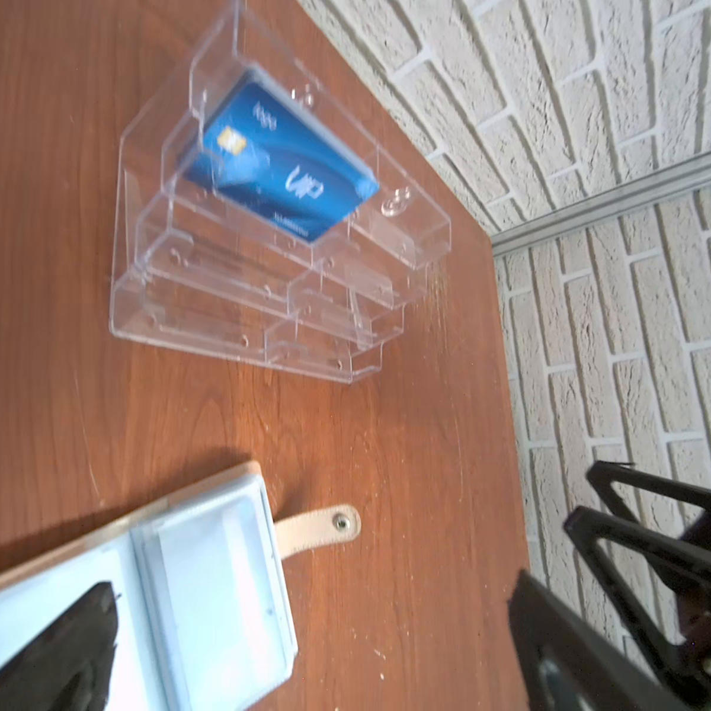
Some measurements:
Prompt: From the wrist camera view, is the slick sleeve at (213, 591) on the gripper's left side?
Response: Yes

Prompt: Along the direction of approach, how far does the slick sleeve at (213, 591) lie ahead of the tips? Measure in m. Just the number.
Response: 0.064

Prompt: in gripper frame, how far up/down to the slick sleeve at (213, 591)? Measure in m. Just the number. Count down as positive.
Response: 0.090

